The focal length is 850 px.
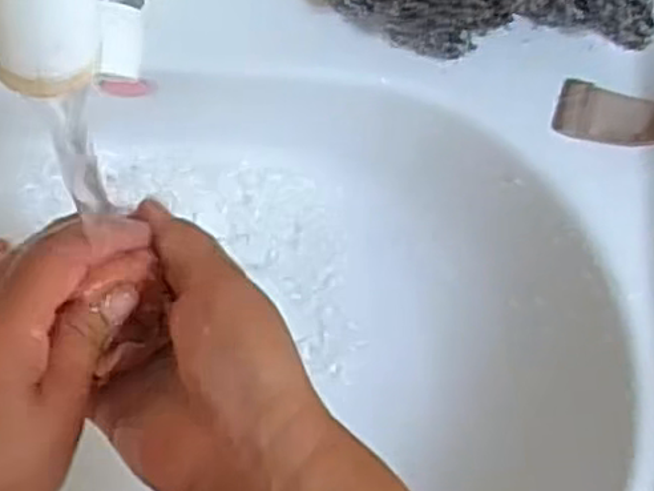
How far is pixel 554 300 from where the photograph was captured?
1.599ft

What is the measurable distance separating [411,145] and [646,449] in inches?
8.22

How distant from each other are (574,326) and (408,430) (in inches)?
4.55

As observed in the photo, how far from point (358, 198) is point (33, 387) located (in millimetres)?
301

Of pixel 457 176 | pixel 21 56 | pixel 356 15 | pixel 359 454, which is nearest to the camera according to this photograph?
pixel 21 56

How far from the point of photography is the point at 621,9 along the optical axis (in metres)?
0.451

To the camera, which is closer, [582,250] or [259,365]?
[259,365]

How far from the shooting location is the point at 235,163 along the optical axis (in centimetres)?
55.5

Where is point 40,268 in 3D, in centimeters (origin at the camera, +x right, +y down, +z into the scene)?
(-10.0, 0.8, 28.8)

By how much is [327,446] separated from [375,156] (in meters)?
0.282

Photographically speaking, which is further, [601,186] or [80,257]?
[601,186]

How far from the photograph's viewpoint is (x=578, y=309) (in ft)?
1.571

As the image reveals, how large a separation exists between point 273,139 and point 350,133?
0.166 feet

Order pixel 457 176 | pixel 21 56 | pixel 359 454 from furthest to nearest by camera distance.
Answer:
pixel 457 176, pixel 359 454, pixel 21 56

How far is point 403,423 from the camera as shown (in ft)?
1.719

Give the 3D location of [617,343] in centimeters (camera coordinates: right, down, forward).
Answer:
(14.9, 5.1, 46.6)

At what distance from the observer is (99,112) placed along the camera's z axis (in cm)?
53.3

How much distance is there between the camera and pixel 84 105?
1.739 feet

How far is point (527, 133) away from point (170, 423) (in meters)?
0.281

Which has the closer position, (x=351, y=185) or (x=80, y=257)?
(x=80, y=257)

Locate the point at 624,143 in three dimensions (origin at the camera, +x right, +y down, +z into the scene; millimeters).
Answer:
(155, -54, 473)

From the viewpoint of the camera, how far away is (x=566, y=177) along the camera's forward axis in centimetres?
48.1

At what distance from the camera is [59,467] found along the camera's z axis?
0.929 ft
